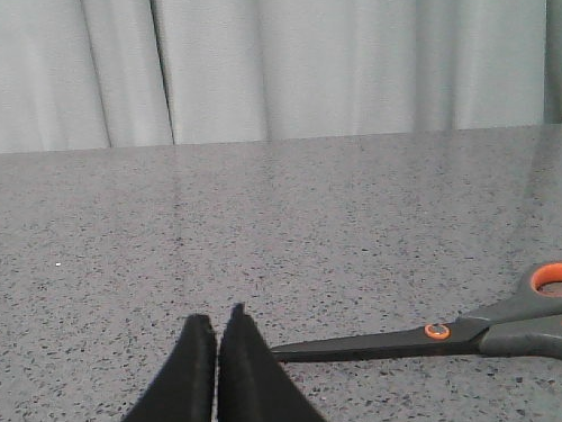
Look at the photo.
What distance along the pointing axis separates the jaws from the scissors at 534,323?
0.122 m in the pointing direction.
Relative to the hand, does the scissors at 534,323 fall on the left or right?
Right, that's it.
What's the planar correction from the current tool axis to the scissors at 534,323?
You'd move 0.148 m right and 0.073 m down.
